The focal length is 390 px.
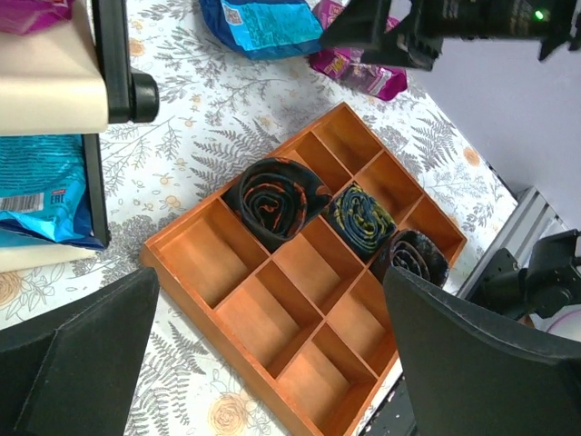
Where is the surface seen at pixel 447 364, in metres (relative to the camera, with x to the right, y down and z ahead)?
(0.039, 0.037, 0.097)

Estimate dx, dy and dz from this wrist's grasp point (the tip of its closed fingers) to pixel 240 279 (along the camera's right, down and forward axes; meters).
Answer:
(-0.048, 0.046, 0.271)

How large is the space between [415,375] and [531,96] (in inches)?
29.71

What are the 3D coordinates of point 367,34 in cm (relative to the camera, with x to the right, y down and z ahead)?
(7.2, -17.4, 37.2)

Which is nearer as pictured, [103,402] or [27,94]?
[103,402]

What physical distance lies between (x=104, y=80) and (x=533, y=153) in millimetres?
791

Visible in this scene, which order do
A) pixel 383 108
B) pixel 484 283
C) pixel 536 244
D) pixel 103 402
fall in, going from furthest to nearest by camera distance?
pixel 383 108, pixel 484 283, pixel 536 244, pixel 103 402

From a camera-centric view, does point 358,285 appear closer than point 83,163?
No

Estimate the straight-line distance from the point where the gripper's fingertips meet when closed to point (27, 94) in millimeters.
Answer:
133

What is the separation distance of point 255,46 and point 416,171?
313 mm

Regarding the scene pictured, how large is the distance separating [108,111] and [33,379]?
0.496 ft

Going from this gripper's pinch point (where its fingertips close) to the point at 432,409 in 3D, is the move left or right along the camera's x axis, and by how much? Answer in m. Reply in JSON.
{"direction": "right", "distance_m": 0.045}

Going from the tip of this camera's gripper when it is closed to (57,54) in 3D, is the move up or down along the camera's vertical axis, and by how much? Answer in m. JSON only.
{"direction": "up", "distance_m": 0.097}

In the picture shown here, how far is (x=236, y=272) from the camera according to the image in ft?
1.381

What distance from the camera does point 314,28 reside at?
0.577 meters

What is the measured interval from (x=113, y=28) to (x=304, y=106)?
1.373ft

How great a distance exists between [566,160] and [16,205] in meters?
0.839

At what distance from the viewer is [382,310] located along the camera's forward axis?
464mm

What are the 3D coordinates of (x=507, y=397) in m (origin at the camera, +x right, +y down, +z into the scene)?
(0.040, 0.033, 0.072)

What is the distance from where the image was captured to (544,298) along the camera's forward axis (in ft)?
1.626

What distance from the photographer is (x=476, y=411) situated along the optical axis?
0.275ft

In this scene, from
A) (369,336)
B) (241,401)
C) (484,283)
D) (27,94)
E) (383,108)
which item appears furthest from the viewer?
(383,108)

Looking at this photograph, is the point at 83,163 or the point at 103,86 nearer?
the point at 103,86

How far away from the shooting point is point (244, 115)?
1.706ft

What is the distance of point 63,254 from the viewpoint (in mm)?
338

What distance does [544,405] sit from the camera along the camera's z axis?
0.206 feet

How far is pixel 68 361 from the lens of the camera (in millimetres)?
83
